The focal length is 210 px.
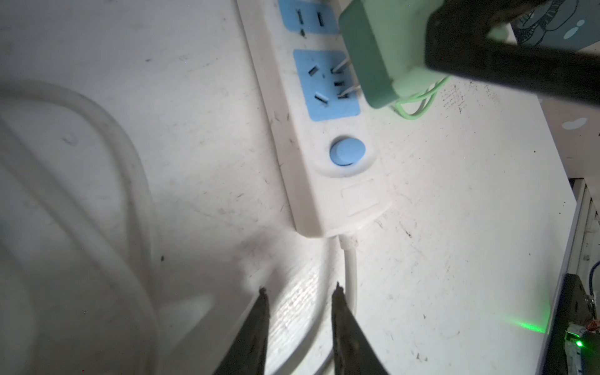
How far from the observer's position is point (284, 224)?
0.383ft

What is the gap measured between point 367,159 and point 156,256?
4.30 inches

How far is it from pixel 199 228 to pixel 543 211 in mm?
428

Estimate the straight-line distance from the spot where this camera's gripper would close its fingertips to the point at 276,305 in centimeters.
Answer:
2.1

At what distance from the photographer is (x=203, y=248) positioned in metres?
0.098

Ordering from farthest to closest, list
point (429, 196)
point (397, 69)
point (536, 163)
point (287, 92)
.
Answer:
point (536, 163), point (429, 196), point (287, 92), point (397, 69)

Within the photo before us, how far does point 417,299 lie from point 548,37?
1.570 feet

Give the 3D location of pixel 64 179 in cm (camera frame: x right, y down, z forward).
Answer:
(-8.9, -0.1, 7.9)

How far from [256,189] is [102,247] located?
0.065 metres

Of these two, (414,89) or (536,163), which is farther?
(536,163)

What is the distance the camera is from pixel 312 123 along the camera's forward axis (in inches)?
4.00

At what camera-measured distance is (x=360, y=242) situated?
140 millimetres

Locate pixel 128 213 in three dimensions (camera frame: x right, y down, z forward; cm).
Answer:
(-7.0, 1.2, 8.7)

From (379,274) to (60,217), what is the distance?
16.5 cm

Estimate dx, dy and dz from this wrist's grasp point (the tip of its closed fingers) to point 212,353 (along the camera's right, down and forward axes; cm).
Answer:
(-3.8, 2.1, 0.0)

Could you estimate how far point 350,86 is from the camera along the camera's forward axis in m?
0.114

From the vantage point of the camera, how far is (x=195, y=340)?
92 millimetres

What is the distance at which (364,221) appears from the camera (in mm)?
109

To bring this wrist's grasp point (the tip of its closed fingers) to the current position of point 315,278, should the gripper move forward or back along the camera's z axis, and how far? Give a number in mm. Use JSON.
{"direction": "forward", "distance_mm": 28}

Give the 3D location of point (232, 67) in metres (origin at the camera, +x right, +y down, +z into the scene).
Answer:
(-0.036, -0.058, 0.114)

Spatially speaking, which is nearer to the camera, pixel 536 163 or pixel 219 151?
pixel 219 151

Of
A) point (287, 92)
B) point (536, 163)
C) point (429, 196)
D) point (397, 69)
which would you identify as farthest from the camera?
point (536, 163)

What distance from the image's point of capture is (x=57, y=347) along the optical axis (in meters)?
0.074

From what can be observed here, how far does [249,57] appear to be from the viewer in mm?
119

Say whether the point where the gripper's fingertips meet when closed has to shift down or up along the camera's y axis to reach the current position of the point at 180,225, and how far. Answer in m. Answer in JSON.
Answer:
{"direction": "up", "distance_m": 0.033}

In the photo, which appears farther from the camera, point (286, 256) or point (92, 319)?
point (286, 256)

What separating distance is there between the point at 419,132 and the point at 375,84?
0.125 meters
